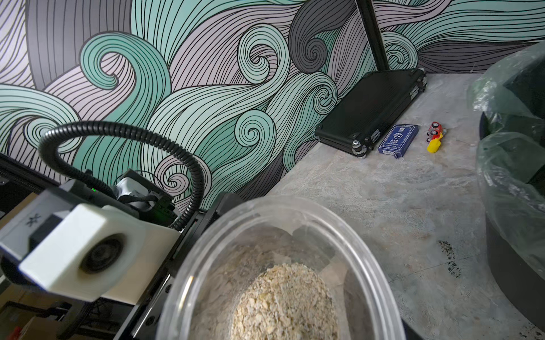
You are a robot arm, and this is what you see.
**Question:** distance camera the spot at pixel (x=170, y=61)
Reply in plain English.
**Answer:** Seen from the camera, the spot at pixel (x=170, y=61) lies at a depth of 51 cm.

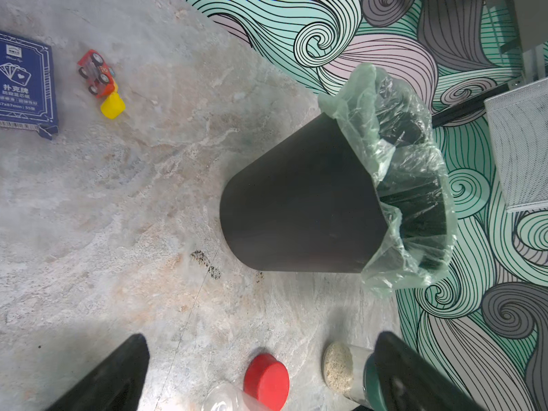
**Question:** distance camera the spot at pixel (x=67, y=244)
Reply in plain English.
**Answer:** Seen from the camera, the spot at pixel (x=67, y=244) lies at a depth of 24 cm.

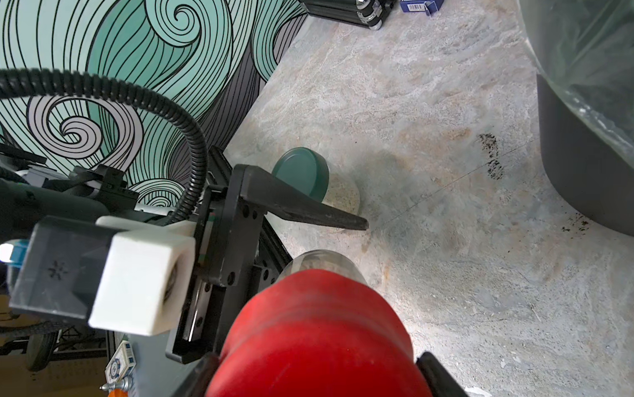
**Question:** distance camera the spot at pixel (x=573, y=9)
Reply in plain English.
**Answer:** Seen from the camera, the spot at pixel (x=573, y=9) lies at a depth of 10 cm.

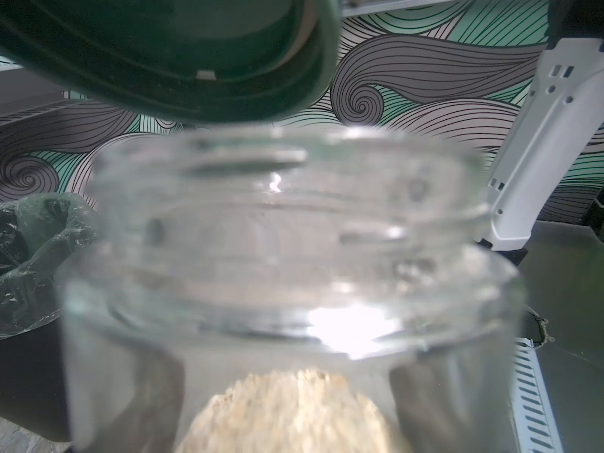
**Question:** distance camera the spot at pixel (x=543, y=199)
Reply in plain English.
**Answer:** Seen from the camera, the spot at pixel (x=543, y=199) lies at a depth of 31 cm.

